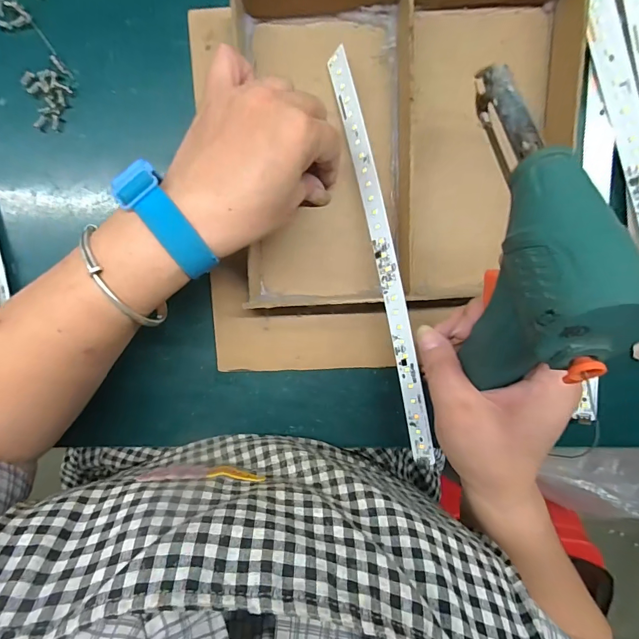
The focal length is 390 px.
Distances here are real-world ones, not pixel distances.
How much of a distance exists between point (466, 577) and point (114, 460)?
0.286 meters

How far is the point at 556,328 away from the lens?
0.152 m

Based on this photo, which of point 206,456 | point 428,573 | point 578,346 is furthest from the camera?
point 206,456

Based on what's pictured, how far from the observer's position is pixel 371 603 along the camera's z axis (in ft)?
0.507

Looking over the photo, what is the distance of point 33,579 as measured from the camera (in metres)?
0.142

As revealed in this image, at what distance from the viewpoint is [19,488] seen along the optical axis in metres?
0.219

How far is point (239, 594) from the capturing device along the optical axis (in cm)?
14.2

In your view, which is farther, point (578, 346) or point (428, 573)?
point (428, 573)

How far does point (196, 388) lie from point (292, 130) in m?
0.204

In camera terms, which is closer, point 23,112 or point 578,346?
point 578,346

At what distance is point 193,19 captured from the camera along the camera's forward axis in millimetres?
287

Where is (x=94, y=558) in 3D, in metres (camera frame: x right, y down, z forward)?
(-0.099, 0.105, 0.153)

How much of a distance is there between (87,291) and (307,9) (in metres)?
0.235

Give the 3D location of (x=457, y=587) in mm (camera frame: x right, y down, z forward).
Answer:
(66, 130, 180)

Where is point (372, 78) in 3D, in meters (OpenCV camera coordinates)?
(0.036, -0.170, 0.298)

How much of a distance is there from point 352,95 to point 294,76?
0.049 meters

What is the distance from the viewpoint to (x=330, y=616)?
0.471 ft

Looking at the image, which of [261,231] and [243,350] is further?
[243,350]

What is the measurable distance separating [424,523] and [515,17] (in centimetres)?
34.2

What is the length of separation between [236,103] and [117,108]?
0.451ft

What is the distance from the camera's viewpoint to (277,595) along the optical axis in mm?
145

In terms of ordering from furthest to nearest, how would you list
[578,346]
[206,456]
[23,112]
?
[23,112]
[206,456]
[578,346]

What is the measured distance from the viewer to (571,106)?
0.925 feet
